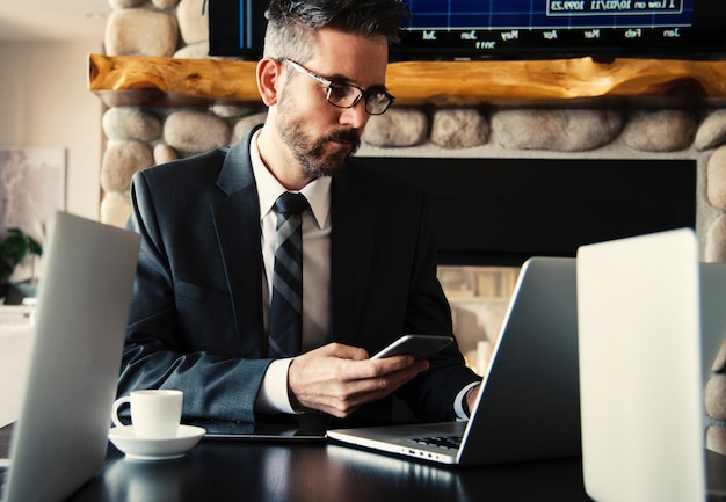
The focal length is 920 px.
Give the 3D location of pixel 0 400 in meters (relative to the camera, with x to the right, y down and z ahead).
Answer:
(-1.06, 0.44, 2.68)

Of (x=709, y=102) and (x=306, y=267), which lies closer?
(x=306, y=267)

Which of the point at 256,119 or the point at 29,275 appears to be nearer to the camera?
the point at 256,119

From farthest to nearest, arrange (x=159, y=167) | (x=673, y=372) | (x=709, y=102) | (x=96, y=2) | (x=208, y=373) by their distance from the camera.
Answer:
(x=96, y=2), (x=709, y=102), (x=159, y=167), (x=208, y=373), (x=673, y=372)

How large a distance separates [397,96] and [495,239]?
1.71ft

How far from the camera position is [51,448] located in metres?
0.76

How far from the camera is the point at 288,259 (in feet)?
5.30

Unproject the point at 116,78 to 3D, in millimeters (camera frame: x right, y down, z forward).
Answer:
(-711, -498, 2646)

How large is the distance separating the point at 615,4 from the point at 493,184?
621 mm

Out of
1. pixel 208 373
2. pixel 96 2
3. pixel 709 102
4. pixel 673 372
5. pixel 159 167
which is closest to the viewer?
pixel 673 372

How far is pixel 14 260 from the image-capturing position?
7203 mm

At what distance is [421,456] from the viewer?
40.5 inches

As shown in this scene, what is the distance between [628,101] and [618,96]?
55 mm

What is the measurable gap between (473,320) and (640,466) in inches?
86.1

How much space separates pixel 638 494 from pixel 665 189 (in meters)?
2.10

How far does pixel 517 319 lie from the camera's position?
932 millimetres

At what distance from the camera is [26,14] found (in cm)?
659

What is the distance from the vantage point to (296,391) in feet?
4.25

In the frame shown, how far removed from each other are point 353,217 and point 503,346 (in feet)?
2.88

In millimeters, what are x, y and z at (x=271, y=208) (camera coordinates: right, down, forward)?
(-170, -80, 1715)

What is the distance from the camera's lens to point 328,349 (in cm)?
127

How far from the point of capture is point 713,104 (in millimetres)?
2652

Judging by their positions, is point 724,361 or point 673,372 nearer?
point 673,372
